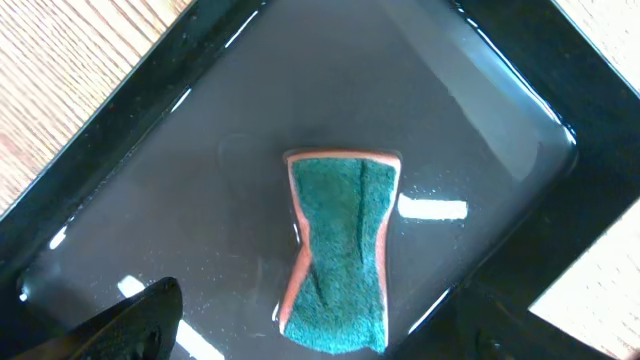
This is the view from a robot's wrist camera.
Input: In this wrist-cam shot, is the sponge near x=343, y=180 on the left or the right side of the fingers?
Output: right
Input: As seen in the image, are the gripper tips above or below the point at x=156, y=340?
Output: above
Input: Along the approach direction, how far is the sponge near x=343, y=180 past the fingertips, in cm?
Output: 5.6
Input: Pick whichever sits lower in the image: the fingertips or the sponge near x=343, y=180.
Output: the fingertips
